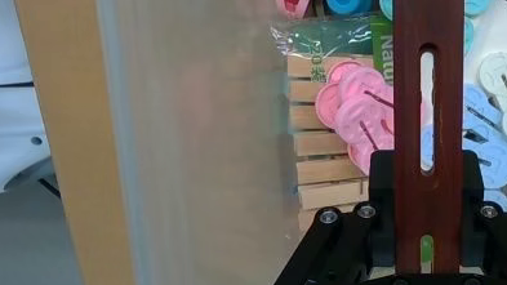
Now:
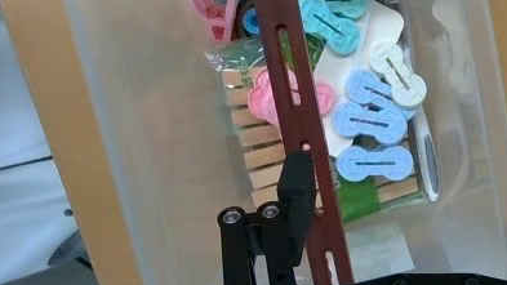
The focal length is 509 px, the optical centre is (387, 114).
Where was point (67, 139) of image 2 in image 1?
[62, 90]
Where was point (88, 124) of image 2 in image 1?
[92, 76]
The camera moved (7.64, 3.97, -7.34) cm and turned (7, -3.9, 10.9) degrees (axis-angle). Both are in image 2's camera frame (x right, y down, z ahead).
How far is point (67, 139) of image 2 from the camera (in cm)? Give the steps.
In image 1: (62, 90)
Lens distortion: small
Without the rotation = (62, 90) rotated by (-7, 3.9, -10.9) degrees = (113, 209)
Shift in y = 209 - 139 = 70 px
Pixels from centre = 209 - 114 = 95 px
Depth = (focal length * move down - pixels from centre * move ahead) / shift = (509 * 3.97 - 95 * (-7.34)) / 70 = (2020.73 - (-697.3)) / 70 = 2718.03 / 70 = 38.8 cm
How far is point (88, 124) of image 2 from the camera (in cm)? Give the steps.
In image 1: (92, 76)
Lens distortion: small
Without the rotation = (92, 76) rotated by (-7, 3.9, -10.9) degrees = (139, 190)
Shift in y = 190 - 124 = 66 px
Pixels from centre = 190 - 114 = 76 px
Depth = (focal length * move down - pixels from centre * move ahead) / shift = (509 * 3.97 - 76 * (-7.34)) / 66 = (2020.73 - (-557.84)) / 66 = 2578.57 / 66 = 39.1 cm
